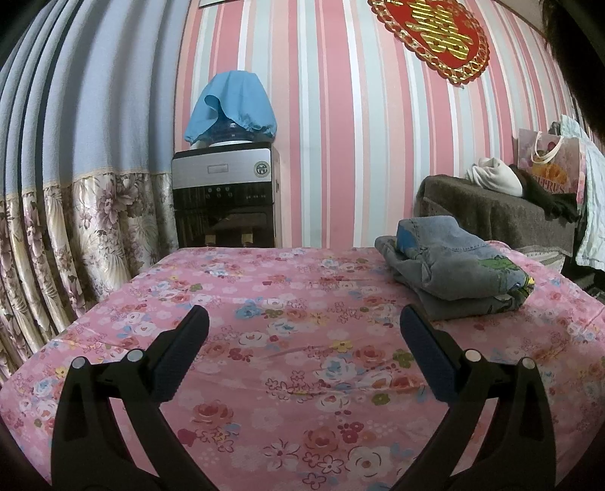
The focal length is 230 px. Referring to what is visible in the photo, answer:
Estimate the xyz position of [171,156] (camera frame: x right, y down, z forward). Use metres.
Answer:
(-0.608, -0.401, 0.912)

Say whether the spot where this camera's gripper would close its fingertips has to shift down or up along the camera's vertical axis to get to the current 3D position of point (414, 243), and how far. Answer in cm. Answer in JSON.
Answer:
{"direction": "up", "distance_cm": 3.3}

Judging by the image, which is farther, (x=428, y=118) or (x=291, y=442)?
(x=428, y=118)

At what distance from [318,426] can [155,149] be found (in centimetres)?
108.8

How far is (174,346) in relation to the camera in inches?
2.77

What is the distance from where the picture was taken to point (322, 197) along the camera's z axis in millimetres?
1021

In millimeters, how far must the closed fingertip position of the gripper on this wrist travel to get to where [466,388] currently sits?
98

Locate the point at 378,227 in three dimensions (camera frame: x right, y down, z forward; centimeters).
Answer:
(35.4, -6.9, 105.2)

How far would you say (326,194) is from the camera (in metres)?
1.01

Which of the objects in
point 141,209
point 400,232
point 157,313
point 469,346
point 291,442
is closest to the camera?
point 291,442

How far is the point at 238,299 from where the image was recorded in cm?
35.1

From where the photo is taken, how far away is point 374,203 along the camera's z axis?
101.9cm

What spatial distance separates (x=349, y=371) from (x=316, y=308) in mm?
131

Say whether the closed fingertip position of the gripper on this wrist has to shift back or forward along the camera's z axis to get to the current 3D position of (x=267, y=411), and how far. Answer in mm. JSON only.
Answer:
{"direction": "forward", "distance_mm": 28}

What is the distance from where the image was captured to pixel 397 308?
313mm

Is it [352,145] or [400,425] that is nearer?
[400,425]

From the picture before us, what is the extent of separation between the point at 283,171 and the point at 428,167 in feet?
2.26

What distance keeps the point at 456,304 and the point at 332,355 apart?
0.18 metres

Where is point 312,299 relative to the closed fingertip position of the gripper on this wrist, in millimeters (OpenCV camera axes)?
(15, 54, 224)

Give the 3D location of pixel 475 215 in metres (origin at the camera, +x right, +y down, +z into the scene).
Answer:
(0.564, -0.089, 0.606)

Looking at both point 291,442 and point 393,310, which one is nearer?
point 291,442

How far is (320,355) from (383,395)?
0.08m

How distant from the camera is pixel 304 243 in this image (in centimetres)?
108.4

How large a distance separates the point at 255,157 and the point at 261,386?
0.63m

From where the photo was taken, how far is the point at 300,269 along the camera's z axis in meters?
0.47

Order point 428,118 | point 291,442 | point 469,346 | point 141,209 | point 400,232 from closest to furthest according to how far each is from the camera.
point 291,442, point 469,346, point 400,232, point 141,209, point 428,118

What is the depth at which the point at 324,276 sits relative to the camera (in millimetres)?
436
